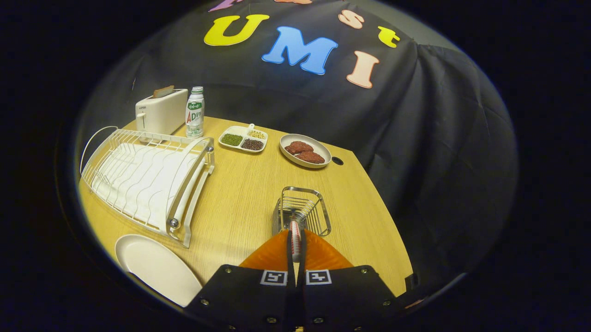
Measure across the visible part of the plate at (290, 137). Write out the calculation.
Actual size ~ 19.4 cm
Edge pixels: (280, 141), (330, 160)
Size in pixels = sqrt((330 - 280)**2 + (160 - 141)**2) = 53 px
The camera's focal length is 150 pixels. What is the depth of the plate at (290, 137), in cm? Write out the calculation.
Distance = focal length * actual size / size in pixels = 150 * 19.4 / 53 = 54.9 cm
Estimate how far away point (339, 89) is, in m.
0.673
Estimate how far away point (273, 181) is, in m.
0.364
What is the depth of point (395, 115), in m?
0.760
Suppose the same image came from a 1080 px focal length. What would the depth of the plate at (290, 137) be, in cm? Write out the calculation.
Distance = focal length * actual size / size in pixels = 1080 * 19.4 / 53 = 395.3 cm
